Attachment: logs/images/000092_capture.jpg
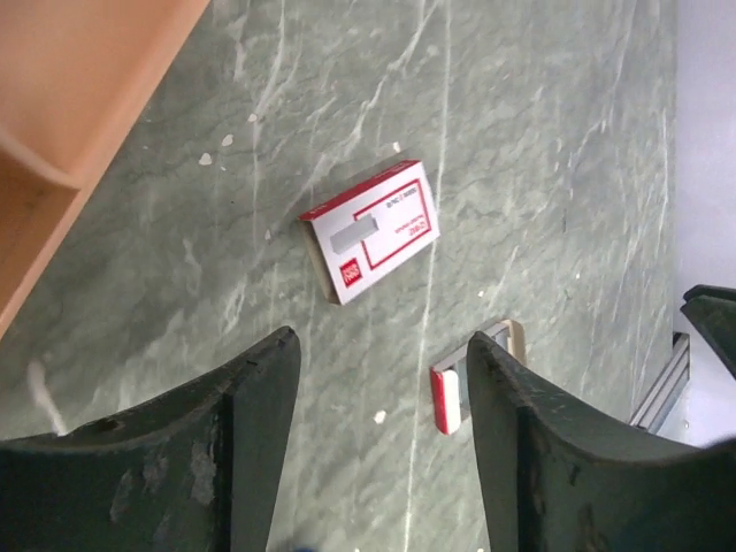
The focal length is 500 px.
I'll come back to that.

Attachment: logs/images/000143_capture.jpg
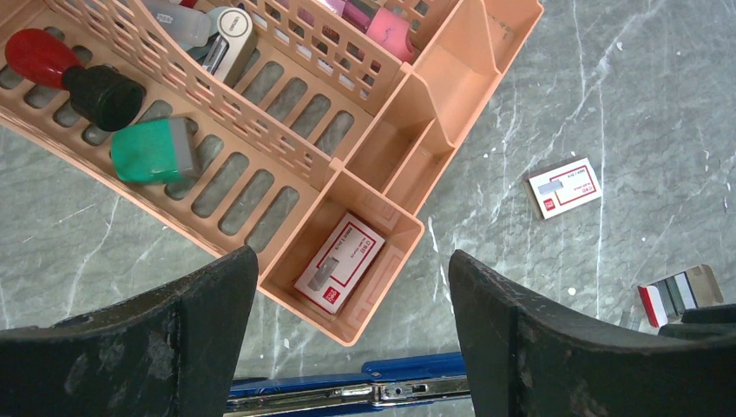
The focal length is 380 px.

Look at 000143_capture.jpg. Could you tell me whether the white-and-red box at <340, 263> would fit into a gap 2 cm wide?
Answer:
Nope.
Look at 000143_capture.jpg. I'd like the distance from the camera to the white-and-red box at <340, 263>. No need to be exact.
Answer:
Approx. 28 cm.
